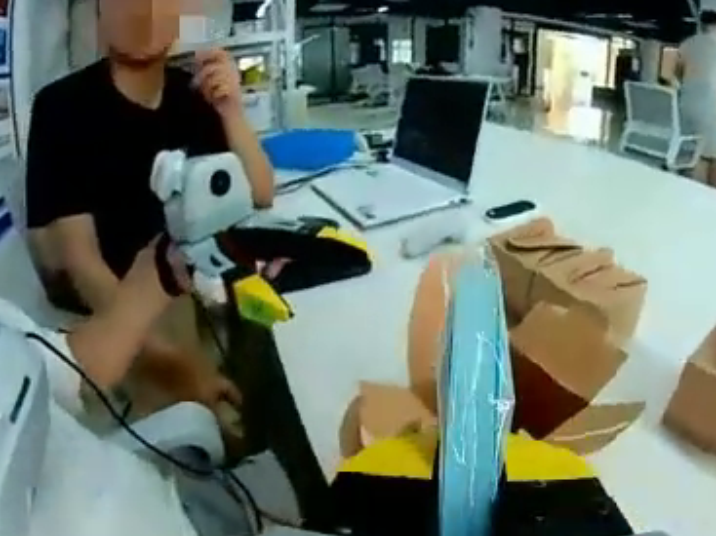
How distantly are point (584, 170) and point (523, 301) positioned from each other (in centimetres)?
78.1

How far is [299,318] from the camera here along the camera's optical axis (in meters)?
0.54

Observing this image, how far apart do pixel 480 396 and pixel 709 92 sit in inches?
128.35

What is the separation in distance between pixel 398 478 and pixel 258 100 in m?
2.34

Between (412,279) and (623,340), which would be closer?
(623,340)

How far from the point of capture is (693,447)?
0.833 ft

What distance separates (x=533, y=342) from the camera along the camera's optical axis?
0.30 metres

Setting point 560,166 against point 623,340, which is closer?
point 623,340

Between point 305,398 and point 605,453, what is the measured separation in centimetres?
29.2

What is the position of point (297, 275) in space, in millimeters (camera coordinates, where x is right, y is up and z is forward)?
(-93, -12, 623)

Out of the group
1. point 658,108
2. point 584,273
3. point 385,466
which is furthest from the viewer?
point 658,108

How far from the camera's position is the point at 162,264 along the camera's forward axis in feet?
1.24

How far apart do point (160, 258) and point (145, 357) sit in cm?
34.3

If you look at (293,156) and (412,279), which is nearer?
(412,279)

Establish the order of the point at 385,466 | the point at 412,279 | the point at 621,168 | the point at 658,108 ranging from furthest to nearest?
the point at 658,108 > the point at 621,168 > the point at 412,279 > the point at 385,466

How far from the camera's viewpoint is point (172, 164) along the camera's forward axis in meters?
0.33

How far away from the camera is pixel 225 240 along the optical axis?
1.180 feet

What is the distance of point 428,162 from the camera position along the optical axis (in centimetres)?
94.2

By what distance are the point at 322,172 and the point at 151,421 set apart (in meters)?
0.81

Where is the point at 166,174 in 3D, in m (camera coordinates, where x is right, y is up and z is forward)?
(-0.170, 0.075, 0.325)

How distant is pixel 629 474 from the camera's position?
0.848ft

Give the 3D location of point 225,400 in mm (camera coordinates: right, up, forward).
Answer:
(-234, -221, 651)

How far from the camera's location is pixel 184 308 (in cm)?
86.1
